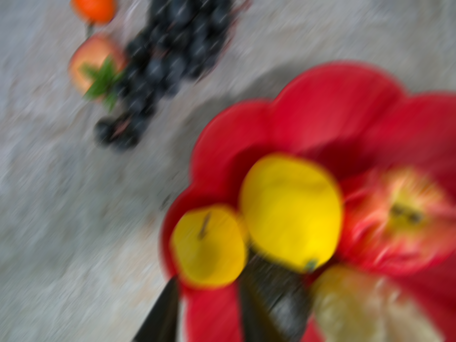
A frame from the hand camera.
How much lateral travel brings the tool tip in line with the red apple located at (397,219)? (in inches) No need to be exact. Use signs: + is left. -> -4
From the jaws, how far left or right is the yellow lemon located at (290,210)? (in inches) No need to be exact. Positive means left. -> -2
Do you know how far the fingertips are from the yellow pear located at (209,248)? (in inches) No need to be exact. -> 1
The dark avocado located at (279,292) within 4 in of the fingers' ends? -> yes
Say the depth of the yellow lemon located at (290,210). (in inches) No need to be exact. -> 5
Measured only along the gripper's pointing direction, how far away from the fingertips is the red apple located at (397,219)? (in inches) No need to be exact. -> 1
